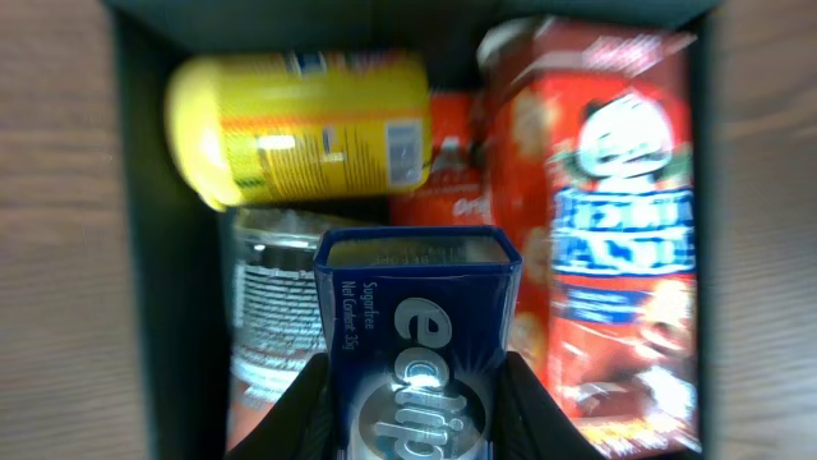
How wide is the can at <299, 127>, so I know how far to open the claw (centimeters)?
5.3 cm
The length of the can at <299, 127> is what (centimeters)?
9.1 cm
